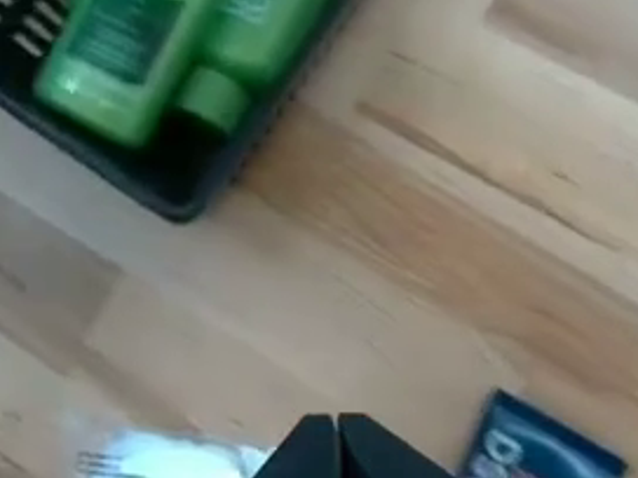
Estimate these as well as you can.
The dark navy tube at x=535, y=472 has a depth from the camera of twenty-three centimetres.
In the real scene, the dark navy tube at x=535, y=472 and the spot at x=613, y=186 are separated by nine centimetres, point to point.
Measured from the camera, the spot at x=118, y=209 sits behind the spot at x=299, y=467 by nineteen centimetres.
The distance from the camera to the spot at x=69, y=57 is twenty-three centimetres.
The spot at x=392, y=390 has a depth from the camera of twenty-five centimetres.
